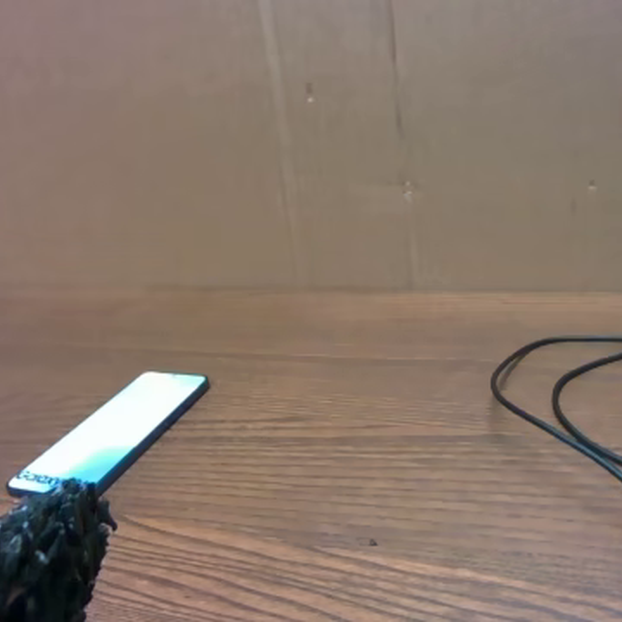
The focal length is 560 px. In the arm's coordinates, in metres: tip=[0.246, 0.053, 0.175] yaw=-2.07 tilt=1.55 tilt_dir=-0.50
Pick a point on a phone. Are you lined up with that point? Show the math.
Phone: at (104, 443)
Where the gripper would land, going straight down: below the picture
Offset right in the picture ≈ -0.237 m
Offset up in the picture ≈ 0.273 m
Picture right, in the arm's axes = (cos(yaw), sin(yaw)) = (cos(-2.07), sin(-2.07)) = (-0.479, -0.878)
Picture up, in the arm's axes = (-sin(yaw), cos(yaw)) = (0.878, -0.479)
Move = offset right × picture right + offset up × picture up = -0.237 × (-0.479, -0.878) + 0.273 × (0.878, -0.479) = (0.353, 0.077) m
New position = tip + move = (0.246, 0.053) + (0.353, 0.077) = (0.599, 0.130) m
Distance to move = √(0.353² + 0.077²) = 0.361 m
Lined up (within 0.02 m)? 0.361 ≥ 0.02, so no
